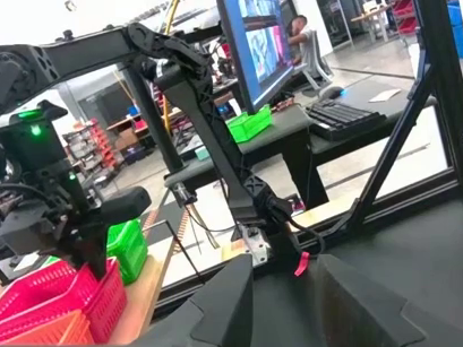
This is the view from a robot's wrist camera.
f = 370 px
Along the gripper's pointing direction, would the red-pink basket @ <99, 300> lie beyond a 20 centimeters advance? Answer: Yes
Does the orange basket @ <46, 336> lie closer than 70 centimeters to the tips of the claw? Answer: Yes
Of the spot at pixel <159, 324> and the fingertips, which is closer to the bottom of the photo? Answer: The spot at pixel <159, 324>
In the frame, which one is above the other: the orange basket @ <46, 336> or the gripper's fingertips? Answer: The gripper's fingertips
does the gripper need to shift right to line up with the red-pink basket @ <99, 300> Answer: No
